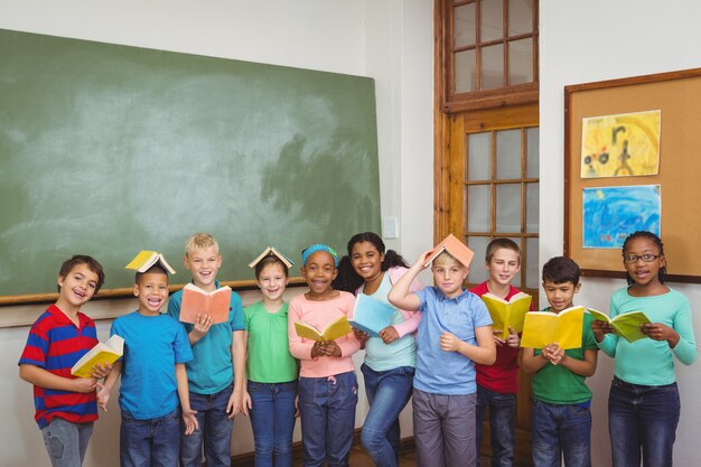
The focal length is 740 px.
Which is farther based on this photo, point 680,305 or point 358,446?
point 358,446

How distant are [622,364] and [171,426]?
5.54 feet

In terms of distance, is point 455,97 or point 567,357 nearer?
point 567,357

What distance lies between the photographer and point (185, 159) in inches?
136

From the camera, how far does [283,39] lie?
391 cm

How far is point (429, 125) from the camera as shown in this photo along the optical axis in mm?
4164

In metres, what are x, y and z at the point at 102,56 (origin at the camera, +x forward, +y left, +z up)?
(3.24, 1.08, 0.77)

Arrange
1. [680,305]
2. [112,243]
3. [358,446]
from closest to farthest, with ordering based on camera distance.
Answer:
1. [680,305]
2. [112,243]
3. [358,446]

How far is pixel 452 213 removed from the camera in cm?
417

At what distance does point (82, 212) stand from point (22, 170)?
0.95 feet

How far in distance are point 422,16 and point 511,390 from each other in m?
2.16

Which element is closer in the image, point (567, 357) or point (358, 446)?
point (567, 357)

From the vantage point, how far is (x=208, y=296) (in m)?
2.75

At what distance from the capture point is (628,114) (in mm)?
3031

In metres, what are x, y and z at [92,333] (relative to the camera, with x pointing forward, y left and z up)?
(2.74, 0.95, -0.37)

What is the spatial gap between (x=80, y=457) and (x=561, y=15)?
8.75 feet

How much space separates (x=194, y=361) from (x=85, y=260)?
575mm

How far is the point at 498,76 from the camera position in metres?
3.88

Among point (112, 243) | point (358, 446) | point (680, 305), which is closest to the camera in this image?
point (680, 305)

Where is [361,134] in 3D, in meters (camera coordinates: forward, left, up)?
(4.09, -0.06, 0.54)

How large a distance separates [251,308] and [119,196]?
0.78 meters

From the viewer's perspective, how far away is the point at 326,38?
4.08 meters

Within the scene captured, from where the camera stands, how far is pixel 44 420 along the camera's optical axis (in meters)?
2.62
